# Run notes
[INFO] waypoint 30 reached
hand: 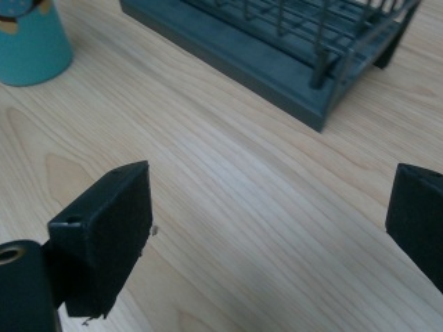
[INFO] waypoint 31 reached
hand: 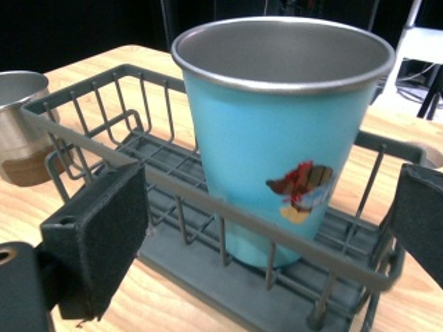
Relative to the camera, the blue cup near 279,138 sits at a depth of 104 millimeters.
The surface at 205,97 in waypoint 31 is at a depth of 107 millimeters.
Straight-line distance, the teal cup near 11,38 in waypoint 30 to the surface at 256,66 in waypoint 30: 161 millimeters.
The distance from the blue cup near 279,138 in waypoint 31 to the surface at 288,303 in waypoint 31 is 119 millimeters.
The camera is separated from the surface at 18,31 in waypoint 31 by 1029 millimeters.
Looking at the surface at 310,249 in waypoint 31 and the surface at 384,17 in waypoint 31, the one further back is the surface at 384,17 in waypoint 31.
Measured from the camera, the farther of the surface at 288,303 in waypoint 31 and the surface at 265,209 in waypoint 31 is the surface at 288,303 in waypoint 31.
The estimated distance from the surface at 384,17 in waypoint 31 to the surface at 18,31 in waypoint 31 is 1787 millimeters.
